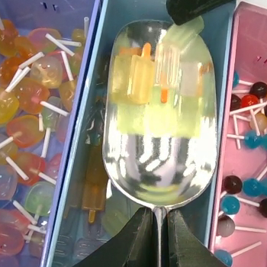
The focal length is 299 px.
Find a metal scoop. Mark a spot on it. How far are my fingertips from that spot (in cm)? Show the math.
Where the fingertips would meet: at (160, 214), depth ≈ 14.8 cm
Metal scoop: at (156, 156), depth ≈ 14.3 cm
Ahead = object depth − fingertip depth = 14.3 − 14.8 = -0.5 cm
Right of the fingertips ≈ -0.1 cm
Down from the fingertips ≈ -2.9 cm
Total distance = √(ahead² + right² + down²) = √((-0.5)² + (-0.1)² + (-2.9)²) = 2.9 cm
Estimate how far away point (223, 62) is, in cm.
16.9
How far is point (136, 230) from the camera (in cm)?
11.4
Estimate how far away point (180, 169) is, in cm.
14.2
